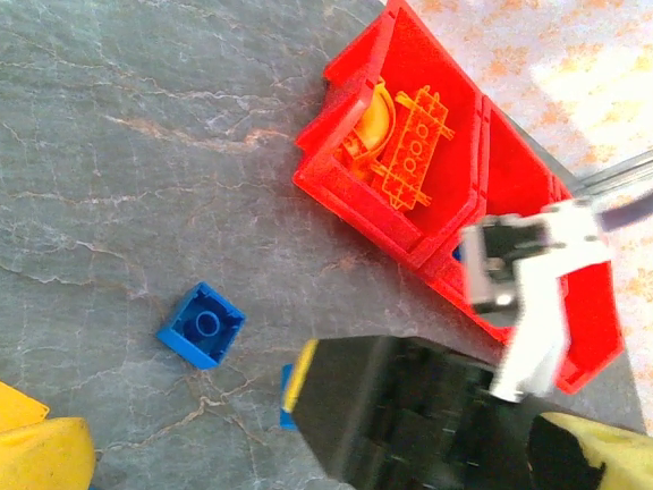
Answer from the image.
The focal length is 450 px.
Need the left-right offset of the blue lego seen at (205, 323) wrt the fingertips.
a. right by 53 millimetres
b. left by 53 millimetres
b.
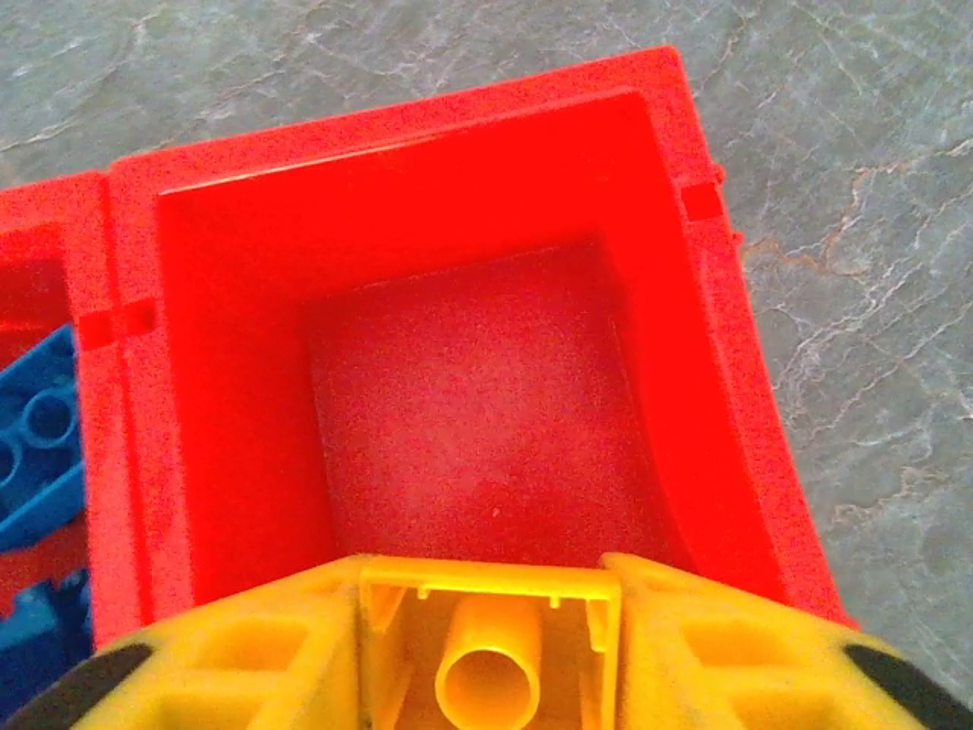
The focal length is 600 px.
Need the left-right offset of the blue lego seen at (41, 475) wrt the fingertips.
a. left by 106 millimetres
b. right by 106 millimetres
a.
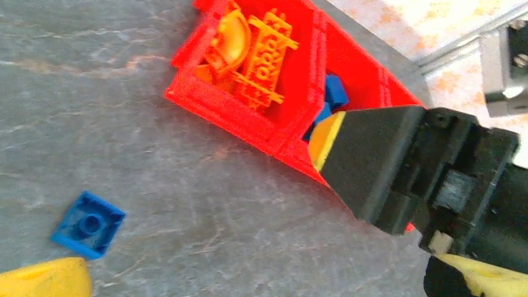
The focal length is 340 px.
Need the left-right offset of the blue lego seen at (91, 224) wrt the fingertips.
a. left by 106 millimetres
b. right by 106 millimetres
a.
